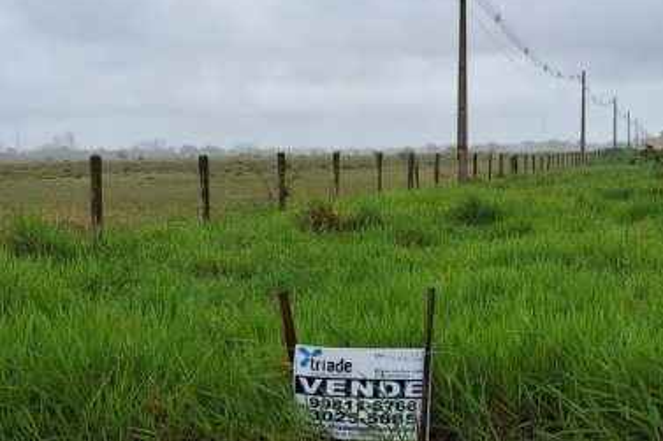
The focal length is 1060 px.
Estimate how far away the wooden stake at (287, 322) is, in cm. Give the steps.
Endpoints: (282, 290), (292, 364)
Actual span ≈ 32.6 cm
Span in the image = sqrt((292 - 282)^2 + (364 - 290)^2) = 75 px
Distance from the camera = focal length * actual span / span in the image = 1060 * 32.6 / 75 = 460.7 cm
